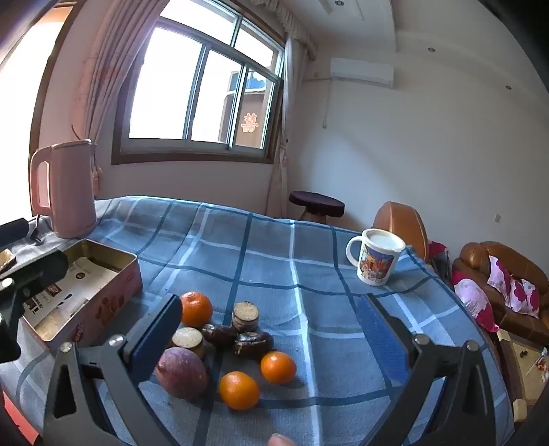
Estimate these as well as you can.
When you look at this photo, can you tell me which of the two, pixel 263,100 or pixel 180,376, is positioned farther away from the camera that took it?
Answer:
pixel 263,100
Depth of pixel 299,161 from the viewer? I need it in centimetres. Digits only.
Answer:
260.1
How much farther away does pixel 258,274 sit than pixel 349,335? I need it in centimetres. Digits only.
Answer:
11.6
ok so pixel 345,376 and pixel 375,192, which one is further away from the camera in this shot
Answer:
pixel 375,192
I'd like to know the distance between pixel 258,274 and pixel 263,100. I need it in centimetres. Digits only.
Answer:
238.6
How far do you reckon pixel 375,192 is from pixel 180,376? I need it in centimetres. Digits only.
Answer:
254.1
If you measured straight from pixel 349,335 to pixel 345,376 with a ruler, what would you get? I need it in centimetres. Digits only.
Answer:
7.5
